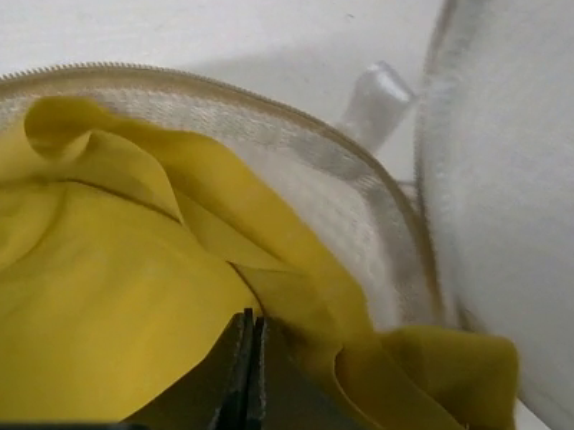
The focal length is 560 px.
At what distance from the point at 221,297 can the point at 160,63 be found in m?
0.149

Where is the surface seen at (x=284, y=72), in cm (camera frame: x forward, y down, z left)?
(26.3, -6.5, 0.1)

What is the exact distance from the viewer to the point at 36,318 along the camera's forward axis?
0.155 meters

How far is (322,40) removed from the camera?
0.265m

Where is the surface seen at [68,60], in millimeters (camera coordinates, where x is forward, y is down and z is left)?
(258, -70, 99)

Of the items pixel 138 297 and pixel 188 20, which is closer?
pixel 138 297

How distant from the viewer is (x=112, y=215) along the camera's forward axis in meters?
0.152

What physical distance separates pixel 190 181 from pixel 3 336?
0.071 m

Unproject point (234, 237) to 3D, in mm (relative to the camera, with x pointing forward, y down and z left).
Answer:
(143, 6, 13)

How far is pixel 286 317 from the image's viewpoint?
14.2 centimetres

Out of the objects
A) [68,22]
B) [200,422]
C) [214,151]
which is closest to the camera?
[200,422]

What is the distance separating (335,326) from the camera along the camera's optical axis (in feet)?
0.444

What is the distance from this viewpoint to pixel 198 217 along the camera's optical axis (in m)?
0.143

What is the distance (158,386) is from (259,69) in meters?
0.159

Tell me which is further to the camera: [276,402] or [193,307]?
[193,307]

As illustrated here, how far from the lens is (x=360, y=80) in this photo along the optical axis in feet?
0.865

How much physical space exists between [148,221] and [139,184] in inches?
0.49

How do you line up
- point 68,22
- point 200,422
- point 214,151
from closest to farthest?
point 200,422
point 214,151
point 68,22

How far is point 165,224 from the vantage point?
0.152 metres

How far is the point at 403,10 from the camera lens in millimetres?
267

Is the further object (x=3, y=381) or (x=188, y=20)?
(x=188, y=20)
